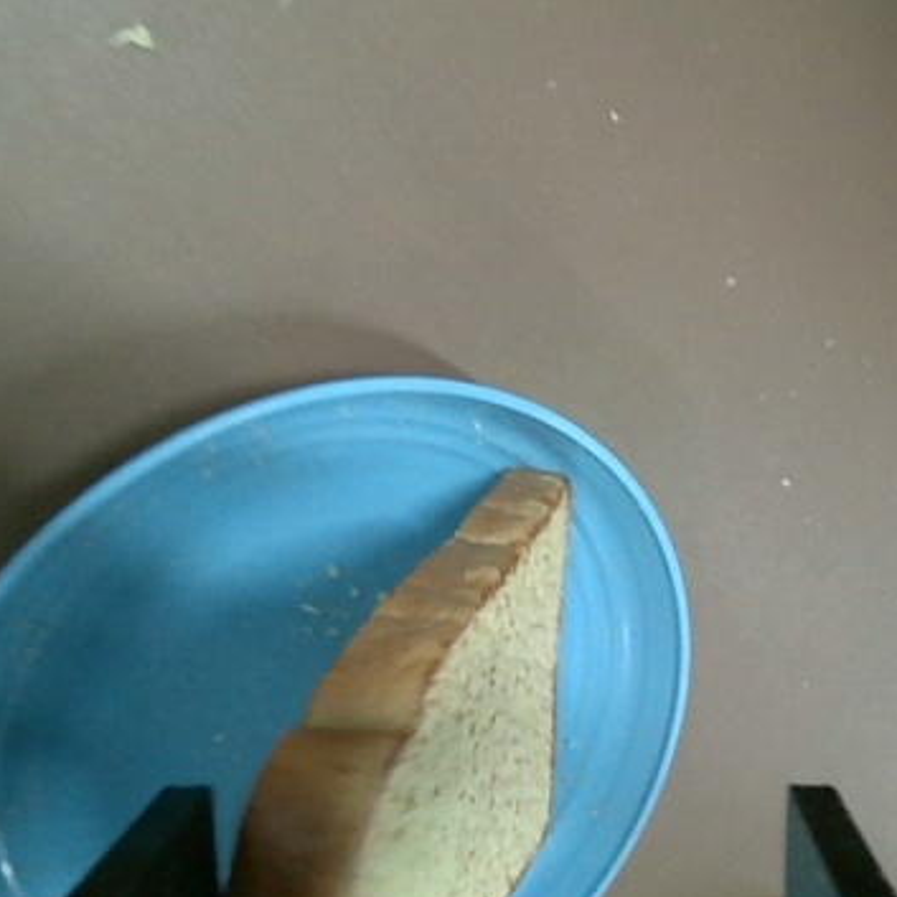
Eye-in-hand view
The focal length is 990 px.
<question>Tell me whether the jaws would still fall short of the blue plate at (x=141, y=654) once pushed 6 inches along their axis.</question>
<answer>No</answer>
<question>Is the blue plate sitting left or right of the fingertips?</question>
<answer>Left</answer>
<question>Where does the bread slice sit, left or right, with respect to the gripper?</question>
<answer>Left</answer>
